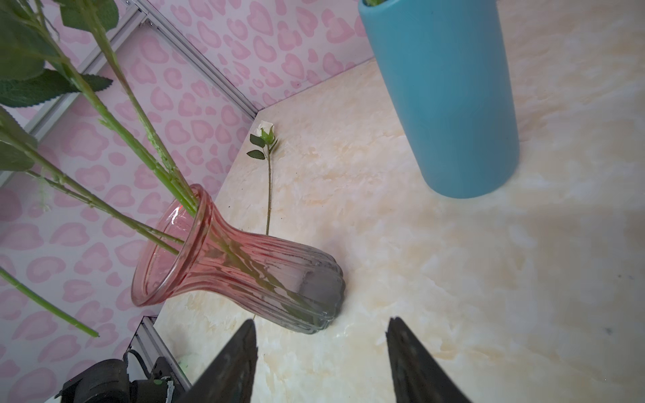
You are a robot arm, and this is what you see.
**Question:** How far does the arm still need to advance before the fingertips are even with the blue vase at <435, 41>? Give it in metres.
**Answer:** About 0.104m, forward only.

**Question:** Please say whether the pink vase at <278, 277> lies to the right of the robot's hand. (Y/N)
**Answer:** N

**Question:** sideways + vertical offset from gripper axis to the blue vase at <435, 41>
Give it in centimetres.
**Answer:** Move the gripper 7.3cm right and 10.8cm up.

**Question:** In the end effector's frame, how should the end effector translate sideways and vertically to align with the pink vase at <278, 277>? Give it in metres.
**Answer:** Move 0.042m left and 0.090m down.

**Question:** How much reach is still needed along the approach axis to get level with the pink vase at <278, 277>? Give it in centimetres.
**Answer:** Approximately 12.1cm.

